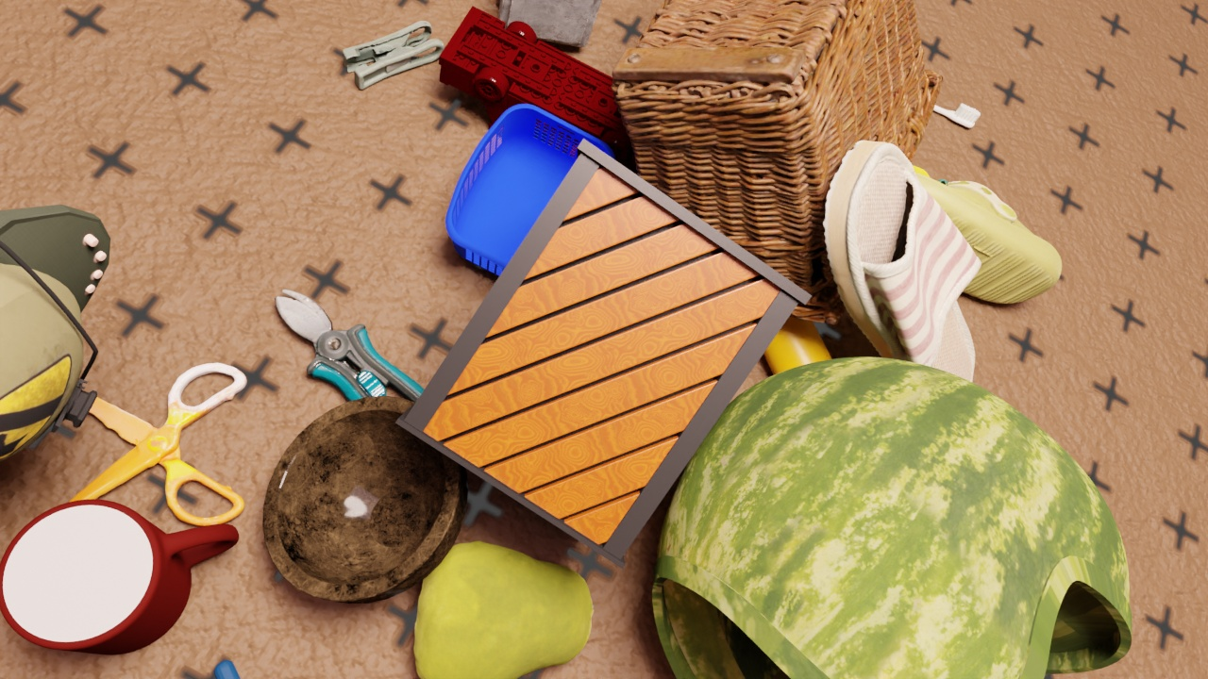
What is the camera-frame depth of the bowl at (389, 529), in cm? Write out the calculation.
Opposite edges: (365, 397), (364, 601)
Physical size across the line of sight: about 12.3 cm
Size in pixels = sqrt((365 - 364)^2 + (601 - 397)^2) = 204 px
Focal length: about 870 px
Distance = focal length * physical size / size in pixels = 870 * 12.3 / 204 = 52.5 cm
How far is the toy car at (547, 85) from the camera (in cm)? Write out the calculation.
Opposite edges: (446, 46), (632, 163)
Physical size across the line of sight: about 16.7 cm
Size in pixels = sqrt((632 - 446)^2 + (163 - 46)^2) = 220 px
Distance = focal length * physical size / size in pixels = 870 * 16.7 / 220 = 66.0 cm
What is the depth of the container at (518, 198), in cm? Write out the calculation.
Opposite edges: (577, 127), (458, 253)
Physical size across the line of sight: about 12.3 cm
Size in pixels = sqrt((577 - 458)^2 + (253 - 127)^2) = 173 px
Distance = focal length * physical size / size in pixels = 870 * 12.3 / 173 = 61.9 cm
